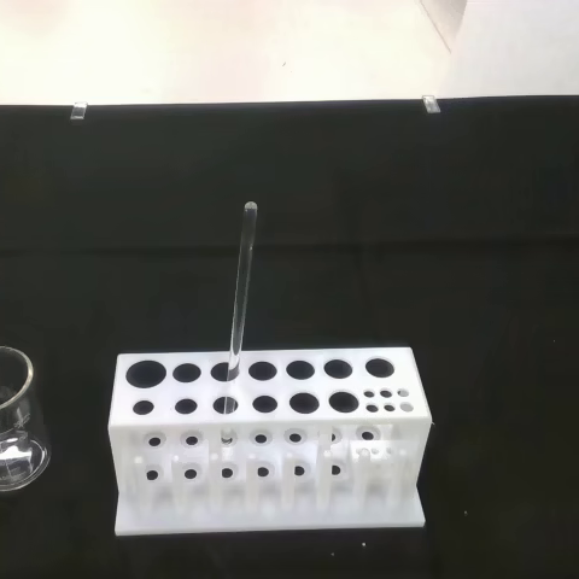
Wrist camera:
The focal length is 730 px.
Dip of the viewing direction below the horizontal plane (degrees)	41
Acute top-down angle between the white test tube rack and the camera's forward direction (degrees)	83
